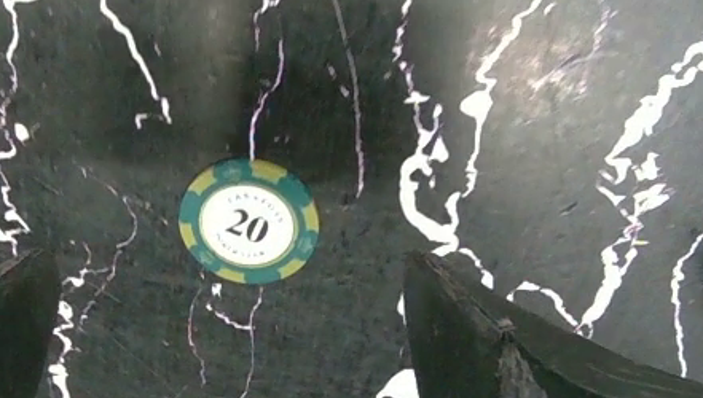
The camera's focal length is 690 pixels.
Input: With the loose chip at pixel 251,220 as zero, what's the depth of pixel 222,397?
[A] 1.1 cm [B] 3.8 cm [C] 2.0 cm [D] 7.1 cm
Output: [B] 3.8 cm
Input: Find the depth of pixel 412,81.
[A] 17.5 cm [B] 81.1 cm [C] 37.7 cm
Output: [A] 17.5 cm
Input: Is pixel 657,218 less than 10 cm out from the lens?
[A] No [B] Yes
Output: [A] No
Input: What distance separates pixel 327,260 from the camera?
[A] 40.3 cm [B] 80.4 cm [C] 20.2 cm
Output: [C] 20.2 cm
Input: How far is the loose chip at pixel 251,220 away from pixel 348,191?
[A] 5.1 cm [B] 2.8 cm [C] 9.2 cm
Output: [B] 2.8 cm
